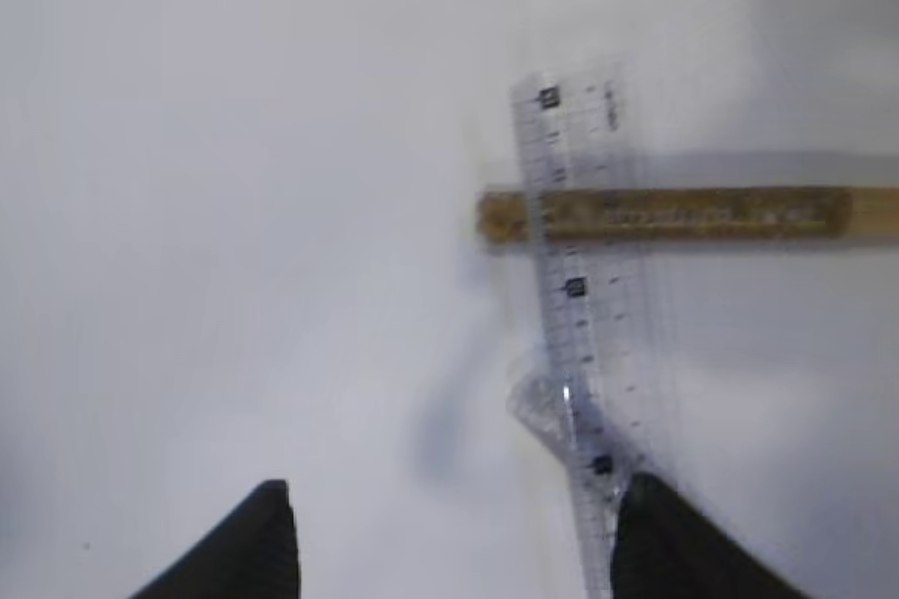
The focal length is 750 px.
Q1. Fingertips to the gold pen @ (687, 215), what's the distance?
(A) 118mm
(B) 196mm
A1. A

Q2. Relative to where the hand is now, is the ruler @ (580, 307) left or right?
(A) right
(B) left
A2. A

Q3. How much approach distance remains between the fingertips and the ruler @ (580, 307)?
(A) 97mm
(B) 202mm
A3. A

